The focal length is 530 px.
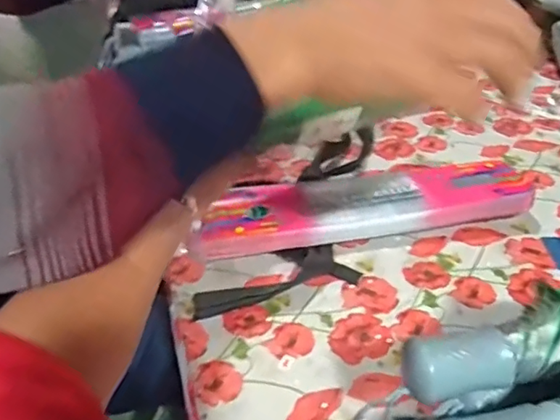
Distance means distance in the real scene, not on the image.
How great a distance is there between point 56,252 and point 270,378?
0.697 feet

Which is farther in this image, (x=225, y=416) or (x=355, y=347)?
(x=355, y=347)

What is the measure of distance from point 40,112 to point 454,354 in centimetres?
25.2

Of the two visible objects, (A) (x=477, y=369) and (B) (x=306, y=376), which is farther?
(B) (x=306, y=376)

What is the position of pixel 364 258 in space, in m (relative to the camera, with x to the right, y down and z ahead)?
(0.083, 0.048, 0.523)

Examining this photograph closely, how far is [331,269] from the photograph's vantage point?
508 mm

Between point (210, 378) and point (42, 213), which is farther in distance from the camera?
point (210, 378)

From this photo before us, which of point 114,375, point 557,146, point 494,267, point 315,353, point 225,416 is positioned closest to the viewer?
point 114,375

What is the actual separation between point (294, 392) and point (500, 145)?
0.441 m

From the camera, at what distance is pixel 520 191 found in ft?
1.815

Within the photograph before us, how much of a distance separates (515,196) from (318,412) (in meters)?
0.306

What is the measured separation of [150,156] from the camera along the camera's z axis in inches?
10.98

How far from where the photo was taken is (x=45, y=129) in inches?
9.62

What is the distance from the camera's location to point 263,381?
0.416 m

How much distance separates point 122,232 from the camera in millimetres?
283

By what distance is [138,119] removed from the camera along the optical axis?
0.873 feet

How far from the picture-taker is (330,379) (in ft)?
1.367

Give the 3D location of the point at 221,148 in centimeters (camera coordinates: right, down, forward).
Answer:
(-3.5, -3.7, 31.6)

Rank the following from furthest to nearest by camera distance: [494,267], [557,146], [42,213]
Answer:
[557,146] > [494,267] > [42,213]

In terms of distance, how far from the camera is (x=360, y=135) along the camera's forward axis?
68.7 cm

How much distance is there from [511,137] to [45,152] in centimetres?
60.1

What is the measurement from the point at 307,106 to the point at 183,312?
230mm

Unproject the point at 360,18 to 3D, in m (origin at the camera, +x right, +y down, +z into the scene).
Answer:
(0.044, -0.106, 0.295)
